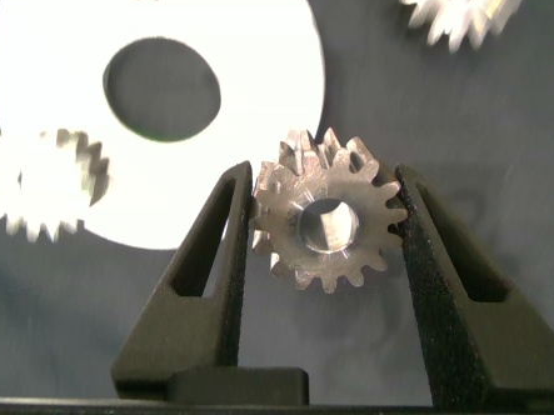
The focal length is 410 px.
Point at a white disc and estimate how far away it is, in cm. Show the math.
Position in the image: (233, 9)
Endpoints: (156, 0), (156, 248)
Span in pixels = 248 − 0 = 248 px
True span ≈ 11.1 cm
Distance = focal length × true span / span in pixels = 410 × 11.1 / 248 = 18.4 cm
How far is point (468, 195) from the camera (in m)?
0.21
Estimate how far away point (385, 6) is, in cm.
18.3
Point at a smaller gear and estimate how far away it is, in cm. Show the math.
Position in the image: (41, 175)
Endpoints: (41, 134), (41, 229)
Span in pixels = 229 − 134 = 95 px
True span ≈ 3.7 cm
Distance = focal length × true span / span in pixels = 410 × 3.7 / 95 = 16.0 cm
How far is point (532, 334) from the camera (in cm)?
7.1
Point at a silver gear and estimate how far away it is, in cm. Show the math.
Position in the image: (325, 241)
Endpoints: (255, 200), (399, 221)
Span in pixels = √((399 − 255)² + (221 − 200)²) = 146 px
True span ≈ 3.8 cm
Distance = focal length × true span / span in pixels = 410 × 3.8 / 146 = 10.7 cm
